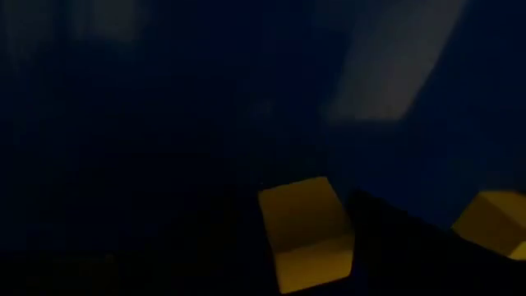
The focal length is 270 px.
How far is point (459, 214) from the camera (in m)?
0.147
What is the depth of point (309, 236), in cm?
8.8
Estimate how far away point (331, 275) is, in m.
0.094
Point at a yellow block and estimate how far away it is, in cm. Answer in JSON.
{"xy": [307, 224], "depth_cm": 9.1}
